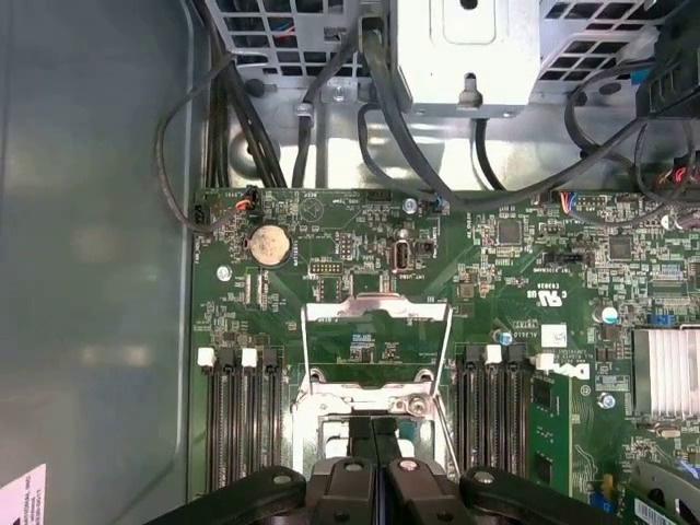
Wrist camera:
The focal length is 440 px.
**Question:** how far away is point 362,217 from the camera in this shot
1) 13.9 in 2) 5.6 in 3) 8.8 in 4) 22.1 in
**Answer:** 3

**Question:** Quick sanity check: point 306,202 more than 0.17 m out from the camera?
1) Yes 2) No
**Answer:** 1

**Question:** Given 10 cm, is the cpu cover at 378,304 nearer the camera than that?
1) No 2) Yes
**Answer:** 1

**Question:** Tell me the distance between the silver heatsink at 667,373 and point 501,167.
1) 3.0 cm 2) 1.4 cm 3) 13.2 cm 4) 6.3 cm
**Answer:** 3

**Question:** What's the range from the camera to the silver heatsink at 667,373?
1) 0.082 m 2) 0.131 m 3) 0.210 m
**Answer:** 3

